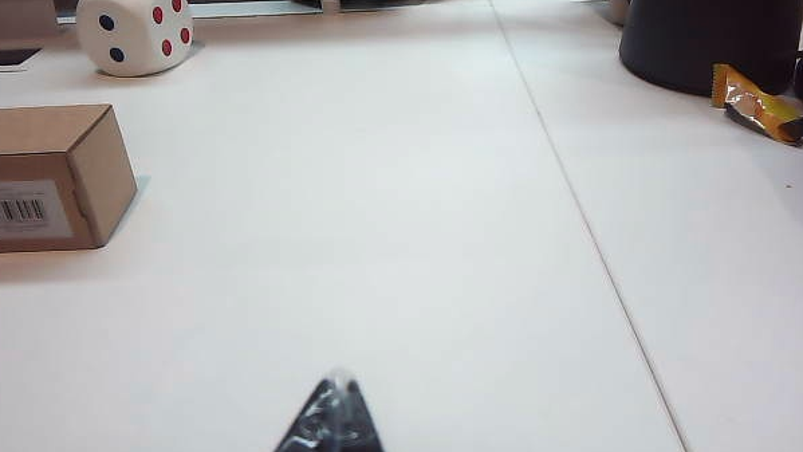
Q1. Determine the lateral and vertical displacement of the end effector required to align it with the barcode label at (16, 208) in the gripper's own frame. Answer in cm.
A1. 21.6cm to the left / 13.7cm down

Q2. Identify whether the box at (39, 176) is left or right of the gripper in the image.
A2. left

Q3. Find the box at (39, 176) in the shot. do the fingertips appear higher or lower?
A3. lower

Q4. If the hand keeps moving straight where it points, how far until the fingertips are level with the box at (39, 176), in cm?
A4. 22.0cm

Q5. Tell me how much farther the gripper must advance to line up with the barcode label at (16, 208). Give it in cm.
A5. 21.8cm

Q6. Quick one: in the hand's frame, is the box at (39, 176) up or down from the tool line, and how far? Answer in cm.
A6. 11.5cm down

